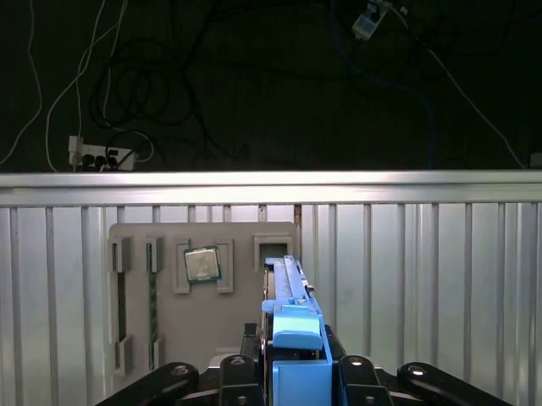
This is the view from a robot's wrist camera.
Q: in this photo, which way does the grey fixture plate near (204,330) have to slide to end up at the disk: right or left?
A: Right.
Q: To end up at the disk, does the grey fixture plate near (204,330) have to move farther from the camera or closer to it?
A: Closer.
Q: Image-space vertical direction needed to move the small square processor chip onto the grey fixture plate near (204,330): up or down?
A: Down.
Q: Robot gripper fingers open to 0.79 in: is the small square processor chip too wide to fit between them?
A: Yes.
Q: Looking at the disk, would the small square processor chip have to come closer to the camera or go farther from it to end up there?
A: Closer.
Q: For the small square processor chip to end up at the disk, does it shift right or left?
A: Right.
